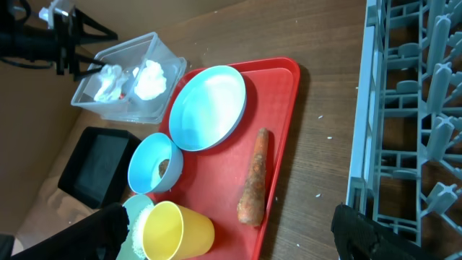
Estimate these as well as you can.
**Is my hand nearer to the red tray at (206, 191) or to the plate at (209, 105)?**
The red tray is the closer one.

**Sideways distance, fingertips to the carrot?**
Approximately 1.1 inches to the right.

**Tell me whether the jaws would still fall short of the carrot once pushed 14 inches along their axis. Reply YES or NO.**
NO

